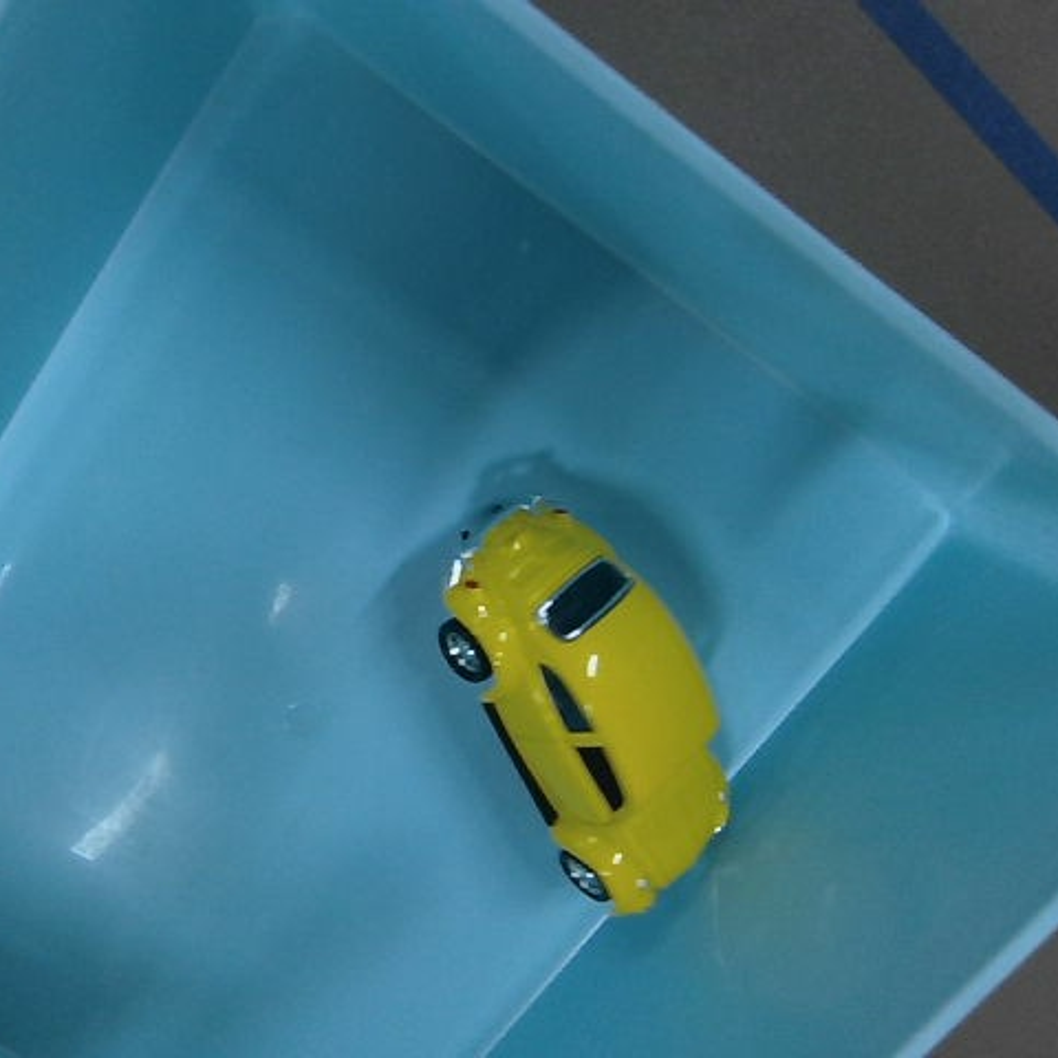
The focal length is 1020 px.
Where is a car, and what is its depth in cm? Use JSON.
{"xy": [596, 704], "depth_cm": 24.3}
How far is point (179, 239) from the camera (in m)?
0.257
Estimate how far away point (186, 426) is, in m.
0.268
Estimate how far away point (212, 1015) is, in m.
0.310
